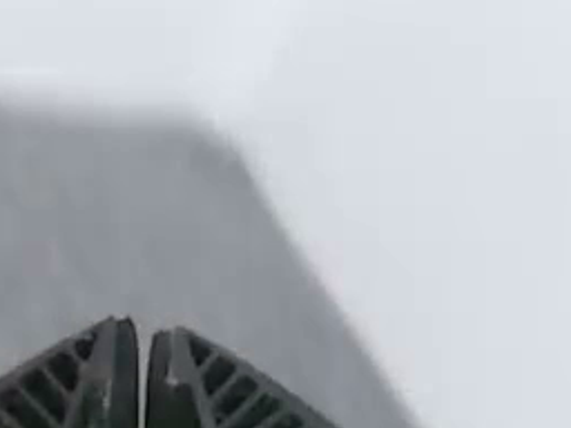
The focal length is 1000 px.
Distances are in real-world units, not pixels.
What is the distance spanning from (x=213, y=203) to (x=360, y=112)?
0.381 ft

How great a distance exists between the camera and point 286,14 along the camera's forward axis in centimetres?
72.8

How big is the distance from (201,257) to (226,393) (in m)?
0.497

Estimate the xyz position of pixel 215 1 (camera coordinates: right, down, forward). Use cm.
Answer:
(-4.9, -15.0, 70.1)

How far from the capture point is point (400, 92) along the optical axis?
0.650m

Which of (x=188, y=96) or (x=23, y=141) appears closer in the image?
(x=23, y=141)

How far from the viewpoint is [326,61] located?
2.292 feet

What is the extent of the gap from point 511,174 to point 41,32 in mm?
306

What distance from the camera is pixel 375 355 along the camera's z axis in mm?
627

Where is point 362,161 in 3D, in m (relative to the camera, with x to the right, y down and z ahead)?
(0.051, -0.035, 0.672)

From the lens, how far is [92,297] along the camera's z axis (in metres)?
0.525

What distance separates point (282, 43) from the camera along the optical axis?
2.398 feet

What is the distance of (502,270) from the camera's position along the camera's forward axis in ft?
1.920

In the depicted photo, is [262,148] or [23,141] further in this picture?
[262,148]

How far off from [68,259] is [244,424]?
0.446m

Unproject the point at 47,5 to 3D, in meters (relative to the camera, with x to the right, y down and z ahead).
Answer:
(-0.150, -0.132, 0.624)

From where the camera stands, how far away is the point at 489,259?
593 millimetres

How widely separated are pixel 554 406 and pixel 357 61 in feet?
0.846

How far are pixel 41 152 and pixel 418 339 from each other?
25.9 centimetres

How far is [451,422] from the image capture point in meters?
0.598
